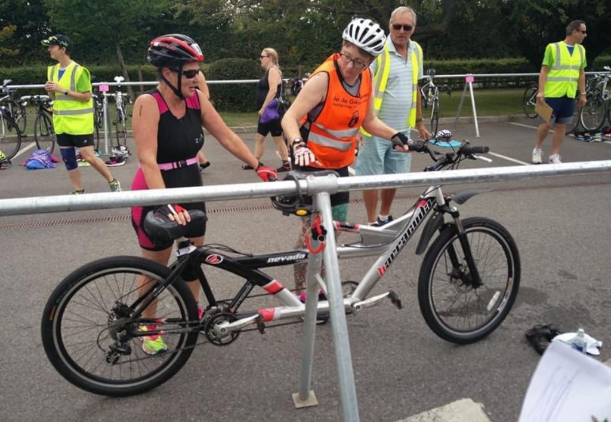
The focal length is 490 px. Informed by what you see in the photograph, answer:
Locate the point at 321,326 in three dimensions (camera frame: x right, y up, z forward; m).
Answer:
(0.11, -0.77, 3.27)

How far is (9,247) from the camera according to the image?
182 inches

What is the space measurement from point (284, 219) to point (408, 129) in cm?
168

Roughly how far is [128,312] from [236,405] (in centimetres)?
75

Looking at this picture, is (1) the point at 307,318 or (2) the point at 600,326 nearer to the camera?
(1) the point at 307,318

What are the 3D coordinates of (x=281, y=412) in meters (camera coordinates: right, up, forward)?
(-0.12, -1.04, 2.54)

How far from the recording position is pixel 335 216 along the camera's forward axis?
11.1 feet

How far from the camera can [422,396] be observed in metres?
2.67

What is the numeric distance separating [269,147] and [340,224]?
6.97 metres

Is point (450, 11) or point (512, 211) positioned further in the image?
point (450, 11)

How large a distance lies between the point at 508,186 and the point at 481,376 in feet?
13.9

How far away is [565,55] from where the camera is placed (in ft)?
23.2

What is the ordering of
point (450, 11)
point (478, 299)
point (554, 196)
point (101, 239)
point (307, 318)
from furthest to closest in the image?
1. point (450, 11)
2. point (554, 196)
3. point (101, 239)
4. point (478, 299)
5. point (307, 318)

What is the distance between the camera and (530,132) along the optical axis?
1101 cm

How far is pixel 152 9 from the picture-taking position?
1831cm

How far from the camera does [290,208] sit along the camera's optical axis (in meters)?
2.47

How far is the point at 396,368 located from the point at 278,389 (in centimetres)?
71

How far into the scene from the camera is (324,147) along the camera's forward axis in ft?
10.7

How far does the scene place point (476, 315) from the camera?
129 inches

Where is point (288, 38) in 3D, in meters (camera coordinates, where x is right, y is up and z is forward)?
(-0.62, 6.26, 17.81)

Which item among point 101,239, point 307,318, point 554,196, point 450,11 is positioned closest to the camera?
point 307,318

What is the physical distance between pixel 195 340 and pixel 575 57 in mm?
7006

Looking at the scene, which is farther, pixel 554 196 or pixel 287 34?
pixel 287 34
